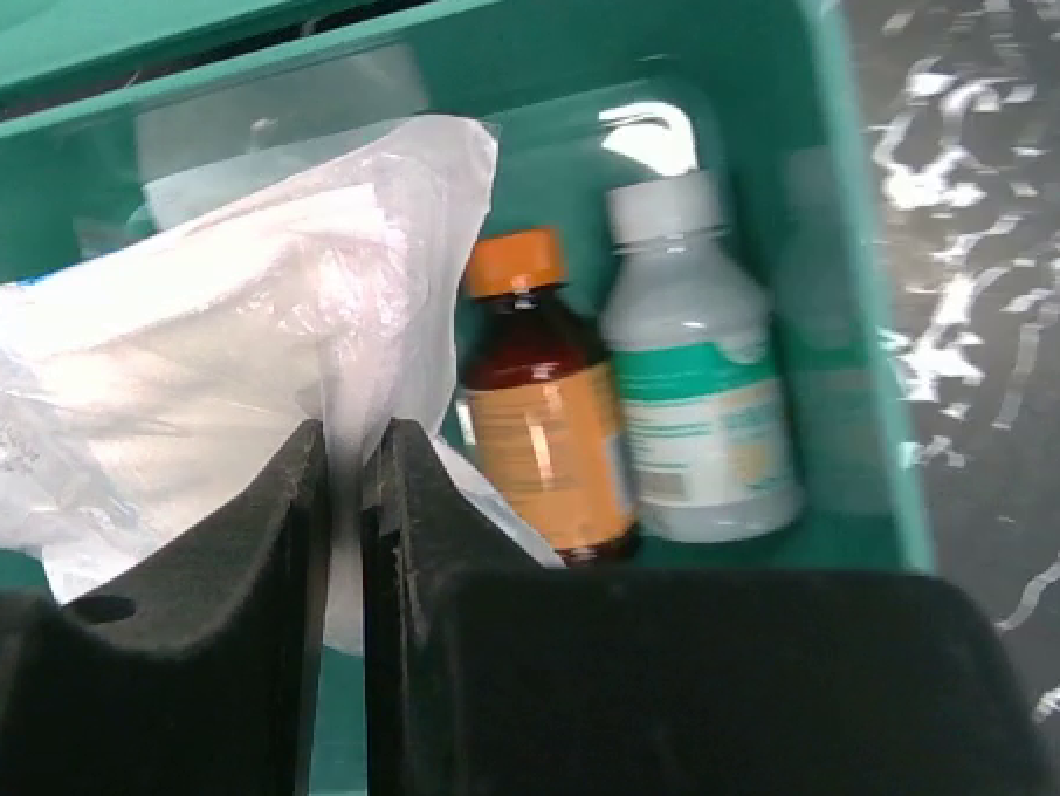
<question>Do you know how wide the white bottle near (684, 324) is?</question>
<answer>0.040m.</answer>
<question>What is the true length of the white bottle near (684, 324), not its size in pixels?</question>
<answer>0.098m.</answer>
